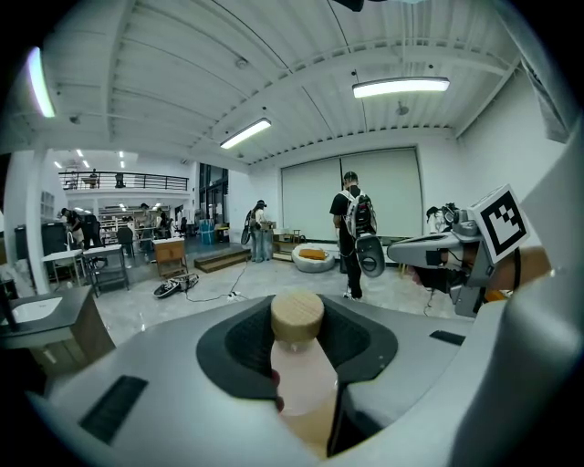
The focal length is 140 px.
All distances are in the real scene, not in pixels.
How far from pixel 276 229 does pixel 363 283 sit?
2553mm

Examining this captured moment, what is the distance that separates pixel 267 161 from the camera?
4.012 metres

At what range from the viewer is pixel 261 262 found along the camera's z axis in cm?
357.5

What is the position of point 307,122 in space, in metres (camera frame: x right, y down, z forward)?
(0.303, -2.195, 2.347)

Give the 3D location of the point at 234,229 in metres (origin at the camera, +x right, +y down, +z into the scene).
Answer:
(-2.177, -0.056, 5.005)

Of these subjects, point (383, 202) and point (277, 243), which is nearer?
point (383, 202)

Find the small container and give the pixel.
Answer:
(300, 379)

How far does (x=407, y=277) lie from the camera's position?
2044mm

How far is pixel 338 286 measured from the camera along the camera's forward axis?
2104mm

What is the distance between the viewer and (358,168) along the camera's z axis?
2987 mm

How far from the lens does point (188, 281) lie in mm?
2000

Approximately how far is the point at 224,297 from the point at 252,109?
3113 millimetres

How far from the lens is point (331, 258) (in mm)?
2958

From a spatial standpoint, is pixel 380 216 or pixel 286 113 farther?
pixel 380 216

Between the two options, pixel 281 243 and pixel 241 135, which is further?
pixel 281 243

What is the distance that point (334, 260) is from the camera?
3.072 metres

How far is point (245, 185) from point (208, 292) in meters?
3.876

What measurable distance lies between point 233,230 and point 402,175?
5.551m
